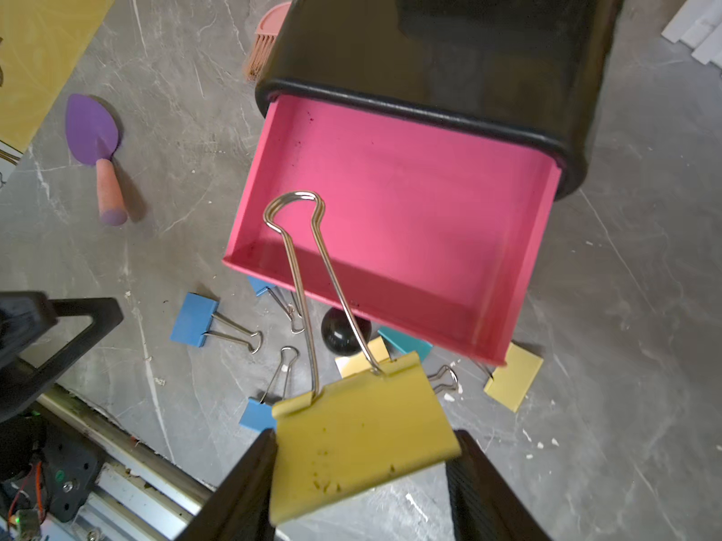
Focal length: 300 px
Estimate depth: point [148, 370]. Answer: 34.3 centimeters
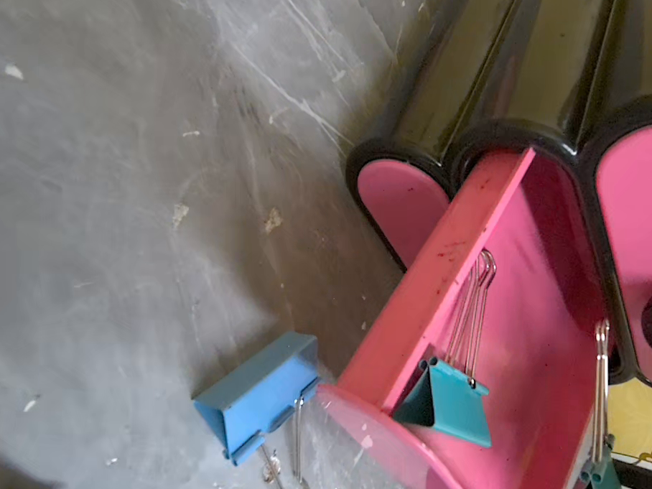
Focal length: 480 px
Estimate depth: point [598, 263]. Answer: 20.1 centimeters
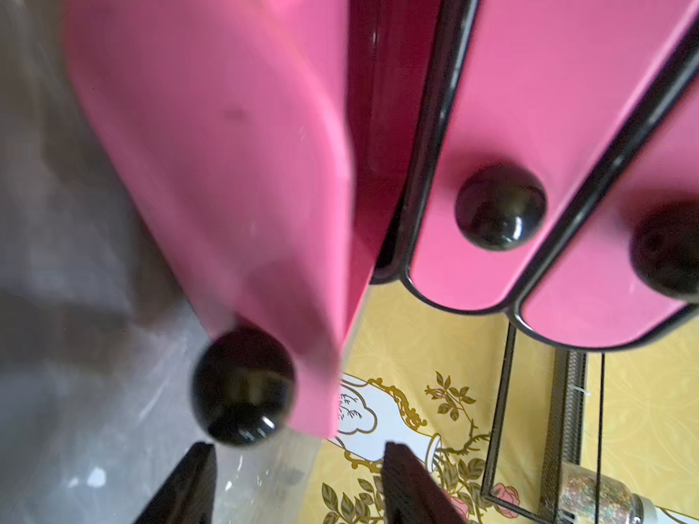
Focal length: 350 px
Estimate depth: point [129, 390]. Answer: 9.7 centimeters
